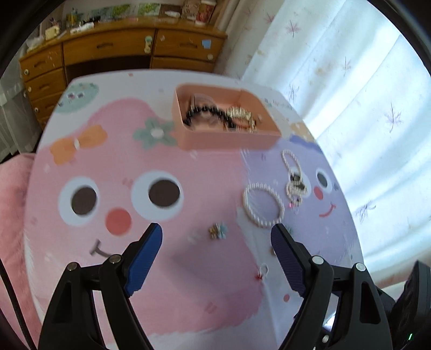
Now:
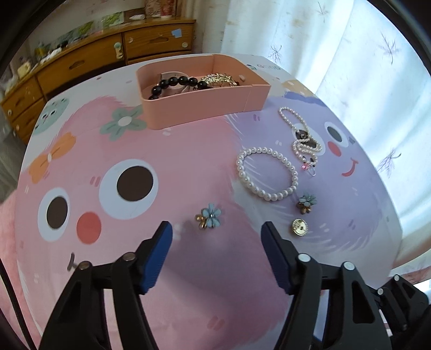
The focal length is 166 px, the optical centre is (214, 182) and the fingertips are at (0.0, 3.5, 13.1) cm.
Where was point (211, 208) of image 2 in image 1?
[221, 225]
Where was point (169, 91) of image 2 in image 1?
[199, 115]
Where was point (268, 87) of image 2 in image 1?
[279, 137]
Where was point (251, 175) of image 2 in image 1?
[251, 205]
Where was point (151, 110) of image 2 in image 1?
[185, 135]
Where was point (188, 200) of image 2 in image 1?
[205, 215]
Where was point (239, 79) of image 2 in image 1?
[257, 118]
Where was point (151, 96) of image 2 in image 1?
[185, 120]
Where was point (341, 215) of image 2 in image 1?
[311, 247]
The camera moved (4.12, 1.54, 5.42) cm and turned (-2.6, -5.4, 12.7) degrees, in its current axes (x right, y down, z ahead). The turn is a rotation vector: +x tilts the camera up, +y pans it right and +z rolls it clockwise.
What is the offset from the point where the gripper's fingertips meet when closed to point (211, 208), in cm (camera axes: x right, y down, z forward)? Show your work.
Same point in image 1: (221, 225)
Lens distortion: small
Corrected for the turn = (221, 225) rotated by (2.6, 5.4, -12.7) degrees = (245, 213)
Parallax in x = 245 - 211 = 34 px
Pixels from centre = 245 - 214 = 31 px
Depth = (focal length * move right - pixels from centre * move ahead) / parallax = (166 * 4.12 - 31 * 5.42) / 34 = (683.92 - 168.02) / 34 = 515.9 / 34 = 15.2 cm
Right of the camera = (x - centre x) * depth / focal length = (211 - 214) * 15.2 / 166 = -0.3 cm
Down from the camera = (y - centre y) * depth / focal length = (208 - 182) * 15.2 / 166 = 2.4 cm
Offset = (right, down, depth) - fingertips = (-0.3, 2.4, 15.2) - (0.0, 3.5, 13.1) = (-0.3, -1.1, 2.1) cm
Between the fingers? no
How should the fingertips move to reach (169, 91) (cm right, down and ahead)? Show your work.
Same point in image 1: (199, 115)
Lens distortion: too large to triangulate
Depth: about 21.3 cm
Right of the camera: about -6.8 cm
Down from the camera: about -13.6 cm
Offset = (right, down, depth) - fingertips = (-6.8, -13.6, 21.3) - (0.0, 3.5, 13.1) = (-6.8, -17.1, 8.2) cm
Between the fingers? no
